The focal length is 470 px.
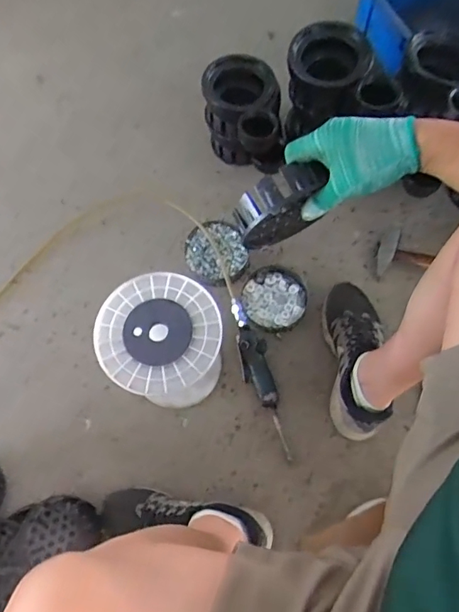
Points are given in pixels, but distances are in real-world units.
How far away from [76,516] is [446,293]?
2.220 feet

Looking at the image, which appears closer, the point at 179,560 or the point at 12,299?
the point at 179,560

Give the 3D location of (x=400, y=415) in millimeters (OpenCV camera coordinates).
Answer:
(307, 196, 847)

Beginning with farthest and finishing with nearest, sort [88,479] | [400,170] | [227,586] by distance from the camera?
[88,479]
[400,170]
[227,586]

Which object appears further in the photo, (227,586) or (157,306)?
(157,306)

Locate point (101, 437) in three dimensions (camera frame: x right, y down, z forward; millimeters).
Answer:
(-237, 243, 879)

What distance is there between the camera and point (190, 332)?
72.3 cm

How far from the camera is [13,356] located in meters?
0.943

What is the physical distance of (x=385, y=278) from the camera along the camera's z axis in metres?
0.915

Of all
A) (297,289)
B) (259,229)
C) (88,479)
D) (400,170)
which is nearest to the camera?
(400,170)

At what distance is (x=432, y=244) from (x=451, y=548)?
2.303 feet

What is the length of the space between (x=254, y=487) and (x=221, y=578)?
431mm

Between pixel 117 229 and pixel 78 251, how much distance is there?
9.6cm

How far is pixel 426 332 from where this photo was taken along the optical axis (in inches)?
25.11

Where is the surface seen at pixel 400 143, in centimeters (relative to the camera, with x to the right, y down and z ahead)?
(16.6, -15.7, 45.8)

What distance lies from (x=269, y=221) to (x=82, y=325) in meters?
0.553

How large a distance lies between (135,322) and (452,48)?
0.815 metres

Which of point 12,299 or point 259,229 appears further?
point 12,299

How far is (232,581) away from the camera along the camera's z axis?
16.33 inches

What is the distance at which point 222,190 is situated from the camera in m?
1.028

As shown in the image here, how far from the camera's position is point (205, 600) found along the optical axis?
387 millimetres

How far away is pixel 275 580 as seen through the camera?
435mm

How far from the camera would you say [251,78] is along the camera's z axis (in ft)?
3.100
